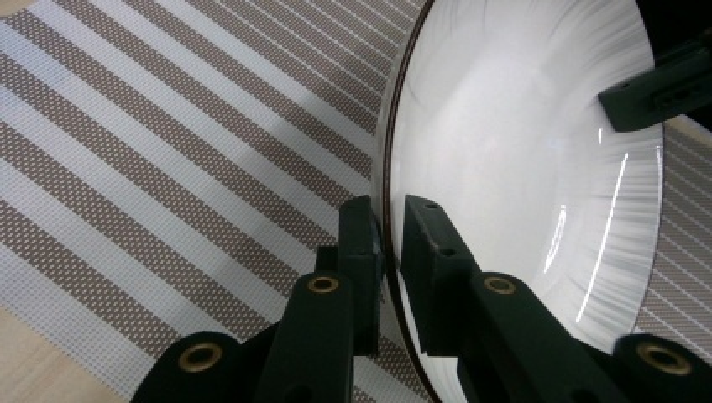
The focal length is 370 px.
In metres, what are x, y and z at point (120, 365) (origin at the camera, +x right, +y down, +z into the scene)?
(-0.085, 0.059, 0.131)

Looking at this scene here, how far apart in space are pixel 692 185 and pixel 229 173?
0.281 metres

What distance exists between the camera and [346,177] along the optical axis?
0.179 metres

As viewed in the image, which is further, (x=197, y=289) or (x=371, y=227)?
(x=197, y=289)

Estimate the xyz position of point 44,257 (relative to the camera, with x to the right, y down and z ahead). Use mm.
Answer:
(-118, 21, 137)

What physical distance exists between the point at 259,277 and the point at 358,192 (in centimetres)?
6.1

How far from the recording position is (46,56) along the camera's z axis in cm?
16.6

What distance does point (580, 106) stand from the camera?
18.2 cm

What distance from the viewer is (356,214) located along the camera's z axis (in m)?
0.096

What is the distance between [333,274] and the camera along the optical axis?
74 mm

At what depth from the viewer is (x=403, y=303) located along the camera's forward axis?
0.303 ft

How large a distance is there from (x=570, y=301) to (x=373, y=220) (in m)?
0.138

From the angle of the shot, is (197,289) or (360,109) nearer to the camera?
(197,289)

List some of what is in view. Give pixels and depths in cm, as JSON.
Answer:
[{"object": "striped placemat", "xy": [168, 143], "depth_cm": 16.4}, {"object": "plate", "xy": [519, 168], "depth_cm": 17.5}]

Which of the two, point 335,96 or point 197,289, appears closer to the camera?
point 197,289

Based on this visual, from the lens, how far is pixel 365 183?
0.591 ft

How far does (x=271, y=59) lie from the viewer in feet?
0.633
